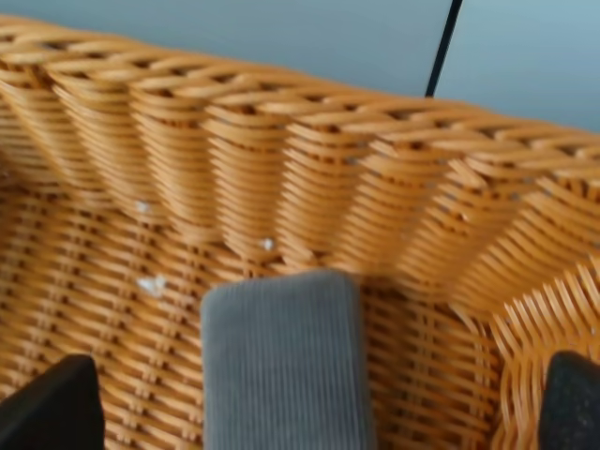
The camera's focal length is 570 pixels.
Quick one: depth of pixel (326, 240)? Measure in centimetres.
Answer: Approximately 19.8 centimetres.
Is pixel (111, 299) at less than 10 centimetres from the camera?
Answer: No
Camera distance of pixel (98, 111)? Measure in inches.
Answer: Maybe 6.7 inches.
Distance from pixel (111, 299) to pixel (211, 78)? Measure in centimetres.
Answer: Looks like 10.2 centimetres.
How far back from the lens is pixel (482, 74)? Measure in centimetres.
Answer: Roughly 25.4 centimetres.
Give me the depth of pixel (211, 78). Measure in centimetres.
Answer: It's roughly 15.4 centimetres from the lens.
